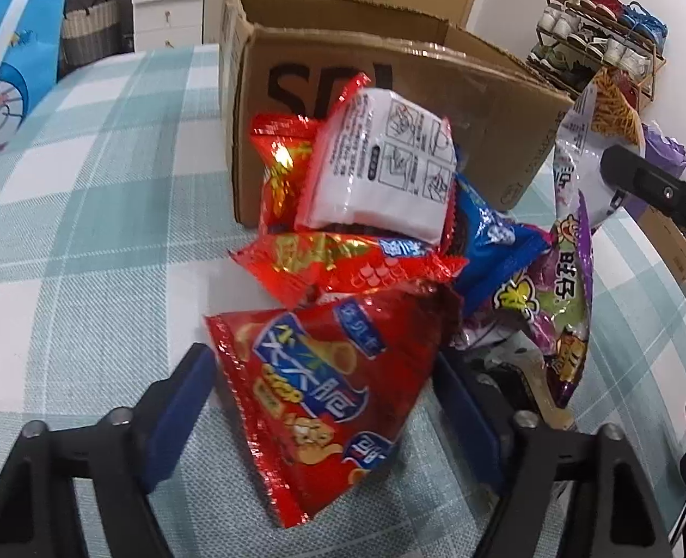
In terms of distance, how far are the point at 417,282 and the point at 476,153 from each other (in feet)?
0.459

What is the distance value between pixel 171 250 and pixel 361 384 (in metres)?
0.145

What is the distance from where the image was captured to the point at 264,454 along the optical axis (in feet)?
0.350

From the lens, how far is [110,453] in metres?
0.053

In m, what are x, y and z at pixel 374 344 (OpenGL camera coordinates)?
(0.010, -0.021, -0.107)

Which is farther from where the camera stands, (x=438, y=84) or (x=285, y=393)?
(x=438, y=84)

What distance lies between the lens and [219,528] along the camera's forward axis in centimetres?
10.6

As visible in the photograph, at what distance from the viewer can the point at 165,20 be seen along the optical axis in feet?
4.028

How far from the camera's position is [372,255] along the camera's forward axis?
11.3cm

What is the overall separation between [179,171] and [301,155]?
141 millimetres

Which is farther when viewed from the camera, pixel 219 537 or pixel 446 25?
pixel 446 25

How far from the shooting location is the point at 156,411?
70 mm

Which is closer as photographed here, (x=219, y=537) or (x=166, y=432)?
(x=166, y=432)

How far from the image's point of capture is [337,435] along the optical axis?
103mm

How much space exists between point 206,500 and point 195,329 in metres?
0.087

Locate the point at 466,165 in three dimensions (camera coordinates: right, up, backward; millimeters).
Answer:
(85, 76, -210)

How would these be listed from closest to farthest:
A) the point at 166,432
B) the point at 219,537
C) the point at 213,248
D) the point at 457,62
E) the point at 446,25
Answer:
the point at 166,432
the point at 219,537
the point at 457,62
the point at 213,248
the point at 446,25

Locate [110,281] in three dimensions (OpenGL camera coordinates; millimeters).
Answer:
(-134, -3, -162)

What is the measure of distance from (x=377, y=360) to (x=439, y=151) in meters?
0.084

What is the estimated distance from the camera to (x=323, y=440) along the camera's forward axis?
103 millimetres

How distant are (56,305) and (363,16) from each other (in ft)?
1.139

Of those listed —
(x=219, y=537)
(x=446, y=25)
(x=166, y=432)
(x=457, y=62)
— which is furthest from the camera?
(x=446, y=25)

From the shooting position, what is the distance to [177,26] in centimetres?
128.6
